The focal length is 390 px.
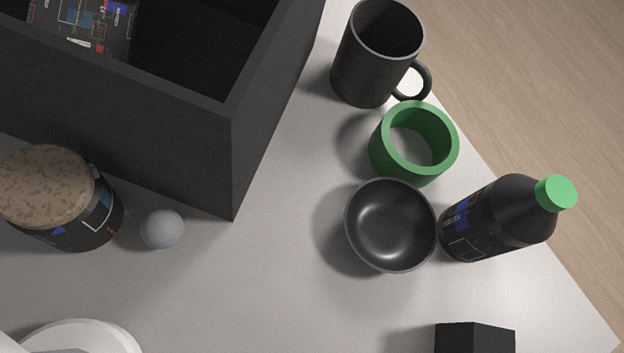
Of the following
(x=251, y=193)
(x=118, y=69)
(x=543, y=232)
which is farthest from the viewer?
(x=251, y=193)

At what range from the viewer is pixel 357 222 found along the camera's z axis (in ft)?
1.430

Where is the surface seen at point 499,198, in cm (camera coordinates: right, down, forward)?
(17.2, 2.0, 35.5)

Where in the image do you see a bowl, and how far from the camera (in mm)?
(390, 225), 443 mm

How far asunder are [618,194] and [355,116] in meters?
1.278

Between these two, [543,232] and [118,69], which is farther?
[543,232]

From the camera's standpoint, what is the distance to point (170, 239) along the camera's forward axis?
369mm

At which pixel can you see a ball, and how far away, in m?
[161,228], 0.363 m

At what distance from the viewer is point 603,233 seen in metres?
1.230

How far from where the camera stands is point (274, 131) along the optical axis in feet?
1.517

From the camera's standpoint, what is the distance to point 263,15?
19.36 inches

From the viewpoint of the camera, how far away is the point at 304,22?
0.347 metres

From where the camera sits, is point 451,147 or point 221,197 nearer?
point 221,197

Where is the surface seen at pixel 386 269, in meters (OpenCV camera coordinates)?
(0.077, 0.097, 0.401)

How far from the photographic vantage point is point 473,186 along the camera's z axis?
488mm

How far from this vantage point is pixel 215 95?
1.525ft

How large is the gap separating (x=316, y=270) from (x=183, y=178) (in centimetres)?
16.9

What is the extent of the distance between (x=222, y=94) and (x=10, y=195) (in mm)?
237

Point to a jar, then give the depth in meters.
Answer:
[57, 198], 0.300 meters

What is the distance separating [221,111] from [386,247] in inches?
10.99
